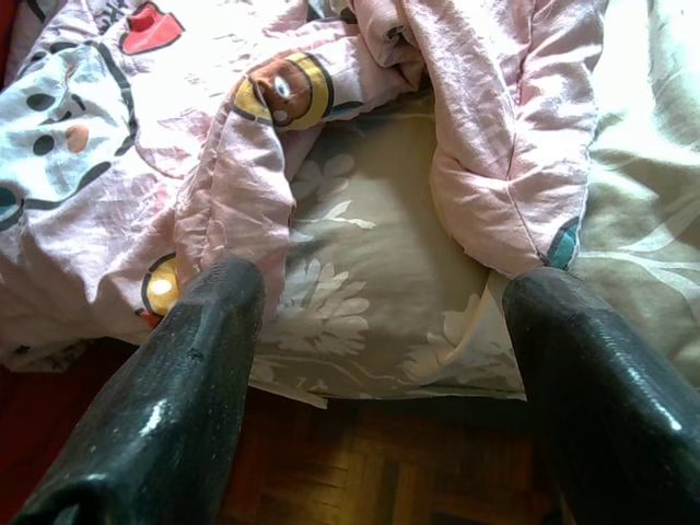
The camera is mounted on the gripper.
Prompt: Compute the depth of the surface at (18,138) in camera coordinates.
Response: ~40.0 centimeters

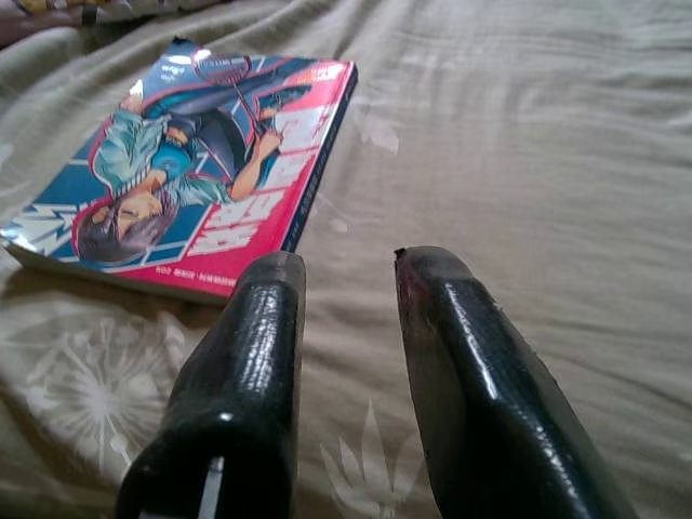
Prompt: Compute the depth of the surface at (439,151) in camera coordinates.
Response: ~27.7 centimeters

